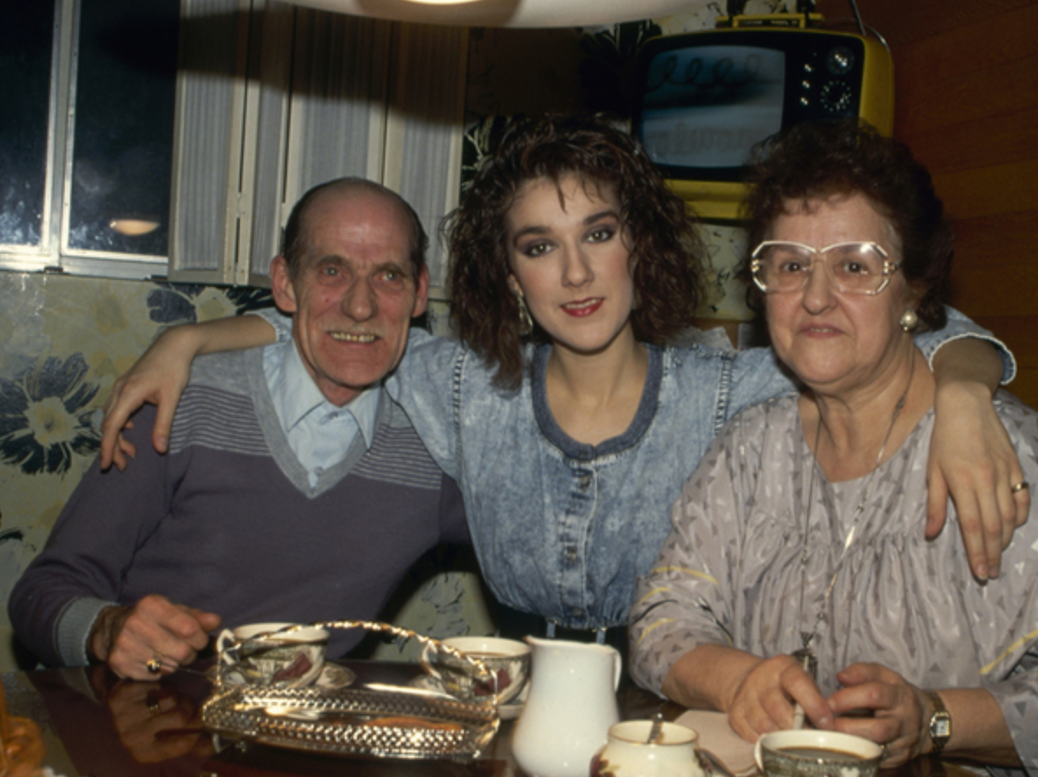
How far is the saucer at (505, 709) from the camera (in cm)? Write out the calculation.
Edges: (411, 683), (528, 692)
Physical span ≈ 15.1 cm
Apparent span = √((528 - 411)² + (692 - 683)²) = 117 px
Focal length ≈ 990 px
Distance from the camera = focal length × physical span / apparent span = 990 × 15.1 / 117 = 127.8 cm
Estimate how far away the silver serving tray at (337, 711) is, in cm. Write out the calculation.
Edges: (219, 675), (498, 700)
Physical span ≈ 31.4 cm
Apparent span = √((498 - 219)² + (700 - 675)²) = 280 px
Distance from the camera = focal length × physical span / apparent span = 990 × 31.4 / 280 = 111.0 cm
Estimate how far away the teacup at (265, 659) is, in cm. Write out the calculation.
Edges: (215, 649), (325, 658)
Physical span ≈ 13.5 cm
Apparent span = √((325 - 215)² + (658 - 649)²) = 110 px
Distance from the camera = focal length × physical span / apparent span = 990 × 13.5 / 110 = 121.5 cm
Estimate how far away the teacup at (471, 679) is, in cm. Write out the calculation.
Edges: (420, 657), (529, 676)
Physical span ≈ 13.6 cm
Apparent span = √((529 - 420)² + (676 - 657)²) = 111 px
Distance from the camera = focal length × physical span / apparent span = 990 × 13.6 / 111 = 121.3 cm
